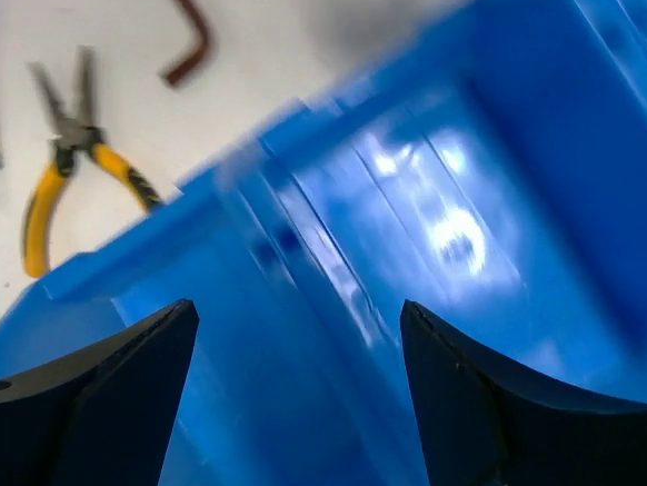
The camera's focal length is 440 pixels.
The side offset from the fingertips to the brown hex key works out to 7.6 cm to the left.
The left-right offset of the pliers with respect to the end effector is 15.9 cm to the left.
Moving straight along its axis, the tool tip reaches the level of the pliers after 17.4 cm.
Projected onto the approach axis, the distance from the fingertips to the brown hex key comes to 20.9 cm.
